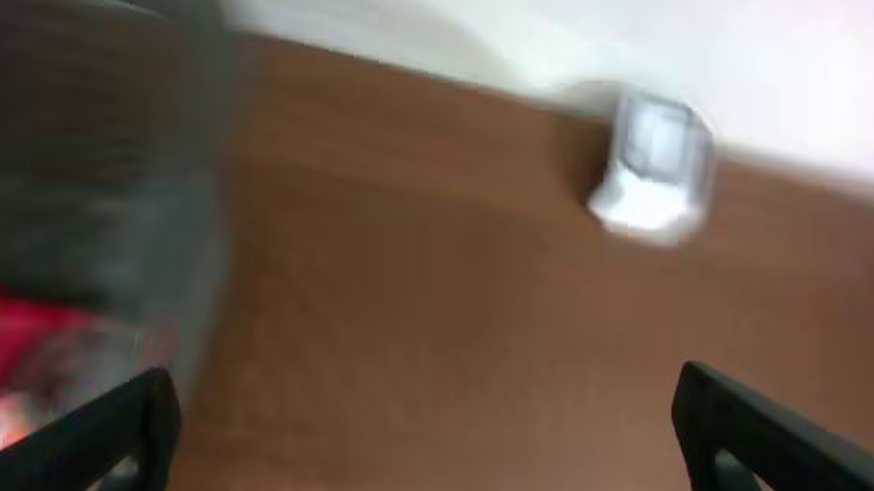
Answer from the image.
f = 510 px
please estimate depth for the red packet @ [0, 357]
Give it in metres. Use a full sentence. The distance from the camera to the red packet @ [0, 357] is 0.355 m.
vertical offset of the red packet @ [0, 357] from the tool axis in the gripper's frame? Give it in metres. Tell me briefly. It's 0.175 m down.
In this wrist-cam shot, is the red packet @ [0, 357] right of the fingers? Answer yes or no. No.
